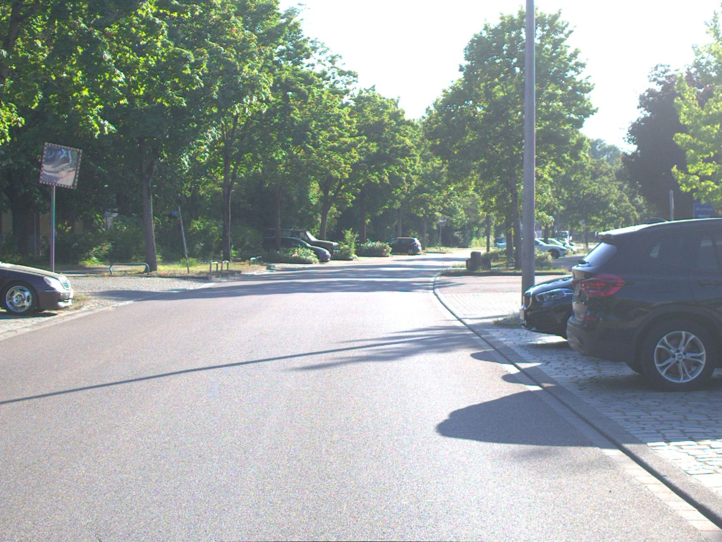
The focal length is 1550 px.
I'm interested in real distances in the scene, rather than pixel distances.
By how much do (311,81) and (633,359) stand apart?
55404 millimetres

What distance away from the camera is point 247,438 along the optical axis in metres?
11.6

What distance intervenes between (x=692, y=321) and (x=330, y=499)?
6.79m

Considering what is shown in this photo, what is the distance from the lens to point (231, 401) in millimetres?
14063

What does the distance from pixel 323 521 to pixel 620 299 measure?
725cm

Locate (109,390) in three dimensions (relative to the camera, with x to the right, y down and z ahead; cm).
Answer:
(-246, 116, 1510)

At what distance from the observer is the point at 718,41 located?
3920 cm

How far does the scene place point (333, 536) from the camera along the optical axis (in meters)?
7.96

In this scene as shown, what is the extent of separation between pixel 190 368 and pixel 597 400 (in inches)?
199

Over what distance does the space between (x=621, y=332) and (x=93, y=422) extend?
5291 millimetres

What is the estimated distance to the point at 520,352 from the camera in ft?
65.1

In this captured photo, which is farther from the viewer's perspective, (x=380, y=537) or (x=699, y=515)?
(x=699, y=515)

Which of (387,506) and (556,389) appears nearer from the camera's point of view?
(387,506)

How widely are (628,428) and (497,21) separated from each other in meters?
53.3

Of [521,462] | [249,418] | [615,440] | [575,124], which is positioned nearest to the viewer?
[521,462]

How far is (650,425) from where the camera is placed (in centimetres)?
1249

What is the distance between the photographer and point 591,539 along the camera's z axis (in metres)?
8.00

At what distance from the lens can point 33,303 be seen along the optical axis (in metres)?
29.9

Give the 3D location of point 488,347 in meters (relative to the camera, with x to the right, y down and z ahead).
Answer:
(1.70, 1.02, 20.68)

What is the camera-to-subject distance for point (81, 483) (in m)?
9.51

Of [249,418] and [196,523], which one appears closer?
[196,523]

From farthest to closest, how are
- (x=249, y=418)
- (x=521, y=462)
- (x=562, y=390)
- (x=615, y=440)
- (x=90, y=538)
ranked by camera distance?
(x=562, y=390), (x=249, y=418), (x=615, y=440), (x=521, y=462), (x=90, y=538)

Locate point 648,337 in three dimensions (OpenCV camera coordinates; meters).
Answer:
(2.77, 0.64, 14.93)
